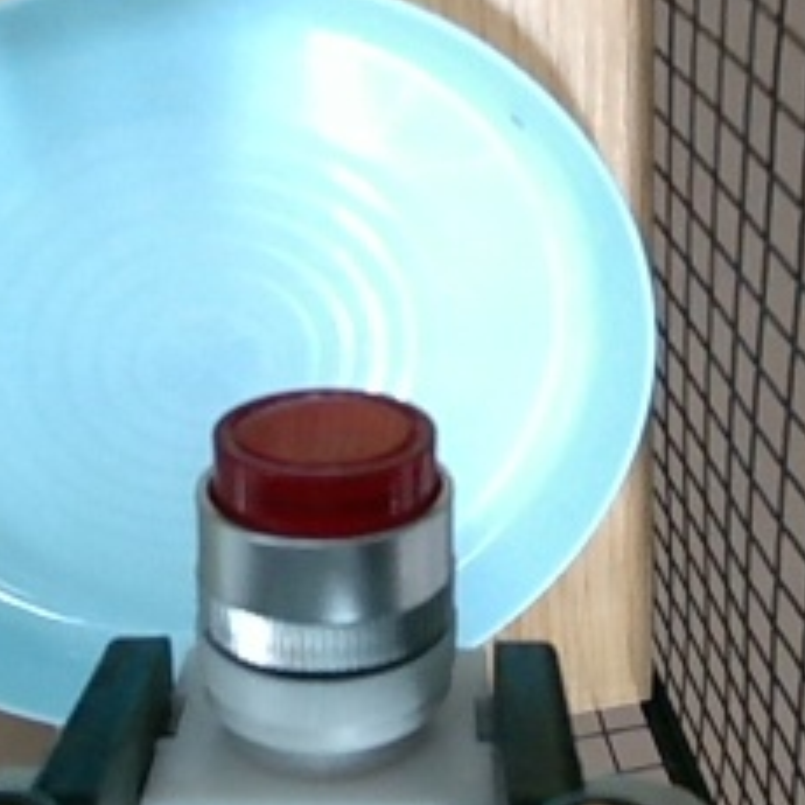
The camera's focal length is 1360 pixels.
Question: gripper aperture needed for the red button? Measure in meters. Leave out the unit.
Answer: 0.022

Question: Which is further into the scene, the red button or the plate?
Answer: plate

Question: I'd like to know the distance between the red button at (313, 463) and the plate at (141, 201). Measure in meters. Leave out the unit.
Answer: 0.146

